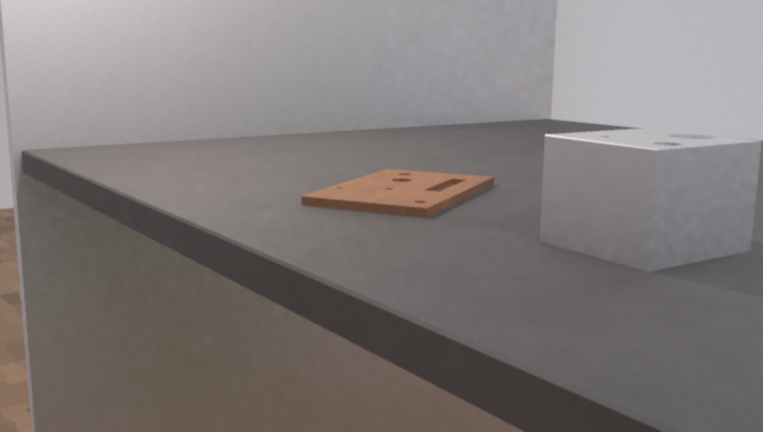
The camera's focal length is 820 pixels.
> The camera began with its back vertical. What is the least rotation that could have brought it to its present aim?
About 12 degrees.
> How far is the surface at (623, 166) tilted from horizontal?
About 90 degrees.
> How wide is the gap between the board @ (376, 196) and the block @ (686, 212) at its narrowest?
About 10 cm.
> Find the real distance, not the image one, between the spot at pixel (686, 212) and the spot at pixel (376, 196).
About 26 cm.
